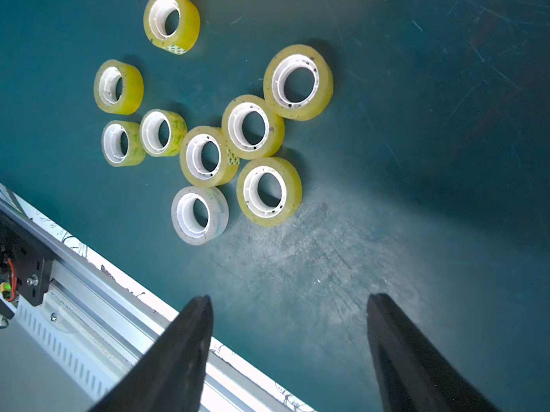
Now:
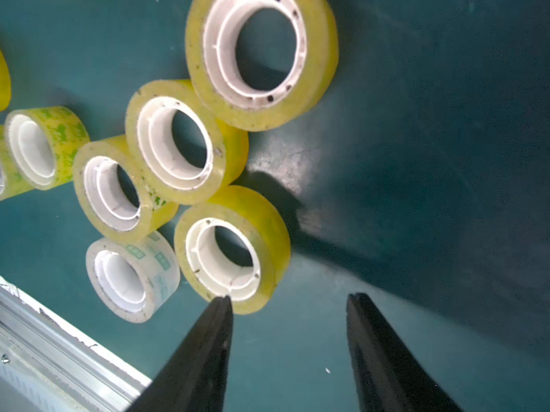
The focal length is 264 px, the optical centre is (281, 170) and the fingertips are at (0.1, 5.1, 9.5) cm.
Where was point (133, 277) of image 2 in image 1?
[202, 213]
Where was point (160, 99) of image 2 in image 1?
[245, 104]
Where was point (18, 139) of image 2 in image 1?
[146, 127]
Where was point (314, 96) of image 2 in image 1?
[321, 104]
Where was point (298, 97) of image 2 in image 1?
[313, 102]
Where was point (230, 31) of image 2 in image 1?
[284, 76]
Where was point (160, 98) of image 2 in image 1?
[245, 103]
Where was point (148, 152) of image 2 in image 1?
[231, 132]
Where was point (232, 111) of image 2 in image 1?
[282, 109]
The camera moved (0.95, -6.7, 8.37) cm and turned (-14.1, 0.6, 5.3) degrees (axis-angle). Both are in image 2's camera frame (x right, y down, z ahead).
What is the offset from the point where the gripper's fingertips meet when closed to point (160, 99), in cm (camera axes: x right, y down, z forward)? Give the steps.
Match in image 1: (245, 104)
Lens distortion: small
With the camera's turn undone = (245, 104) rotated by (14.1, -0.6, -5.3) degrees = (229, 33)
Shift in x = 229 − 160 = 69 px
Pixels from centre = 229 − 281 = -52 px
Depth = (focal length × move right − pixels from centre × move ahead) / shift = (264 × 0.95 − (-52) × 8.37) / 69 = (250.8 − (-435.24)) / 69 = 686.04 / 69 = 9.9 cm
Right of the camera ≈ -4.6 cm
Down from the camera ≈ -2.5 cm
Offset = (right, down, depth) − fingertips = (-4.6, -2.5, 9.9) − (0.1, 5.1, 9.5) = (-4.7, -7.6, 0.4) cm
Would closing now pinch that exact spot? no
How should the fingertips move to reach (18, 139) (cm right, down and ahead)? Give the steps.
Match in image 1: (146, 127)
Lens distortion: small
With the camera's turn undone = (146, 127) rotated by (14.1, -0.6, -5.3) degrees = (126, 70)
Shift in x = 126 − 18 = 108 px
Pixels from centre = 126 − 281 = -155 px
Depth = (focal length × move right − pixels from centre × move ahead) / shift = (264 × 0.95 − (-155) × 8.37) / 108 = (250.8 − (-1297.35)) / 108 = 1548.15 / 108 = 14.3 cm
Right of the camera = (x − centre x) × depth / focal length = (18 − 281) × 14.3 / 264 = -14.2 cm
Down from the camera = (y − centre y) × depth / focal length = (139 − 170) × 14.3 / 264 = -1.7 cm
Offset = (right, down, depth) − fingertips = (-14.2, -1.7, 14.3) − (0.1, 5.1, 9.5) = (-14.3, -6.8, 4.8) cm
Would closing now pinch that exact spot? no
